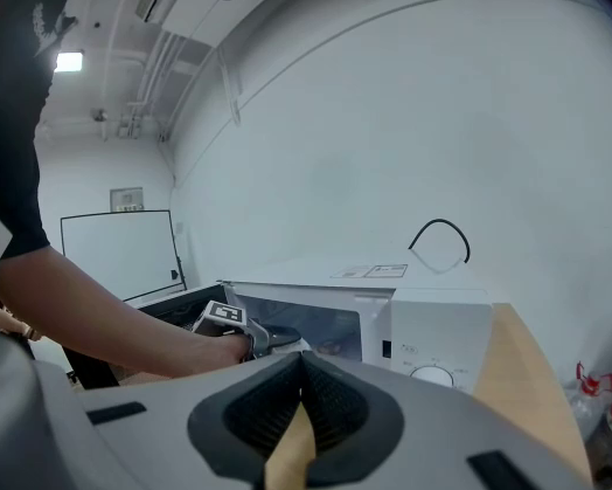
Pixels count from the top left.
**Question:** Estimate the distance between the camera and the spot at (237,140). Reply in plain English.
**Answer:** Roughly 1.134 metres.

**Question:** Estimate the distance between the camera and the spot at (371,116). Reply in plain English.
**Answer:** Roughly 0.616 metres.

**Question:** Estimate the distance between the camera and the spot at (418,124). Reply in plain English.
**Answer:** Roughly 0.521 metres.

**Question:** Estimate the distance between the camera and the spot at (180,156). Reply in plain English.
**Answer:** Roughly 1.895 metres.

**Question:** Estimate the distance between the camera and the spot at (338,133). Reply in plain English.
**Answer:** Roughly 0.712 metres.

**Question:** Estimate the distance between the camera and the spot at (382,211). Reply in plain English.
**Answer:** Roughly 0.654 metres.

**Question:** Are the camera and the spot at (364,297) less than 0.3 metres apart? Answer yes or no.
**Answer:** yes

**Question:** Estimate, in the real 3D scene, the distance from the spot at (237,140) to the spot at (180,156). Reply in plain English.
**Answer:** About 1.425 metres, straight-line.

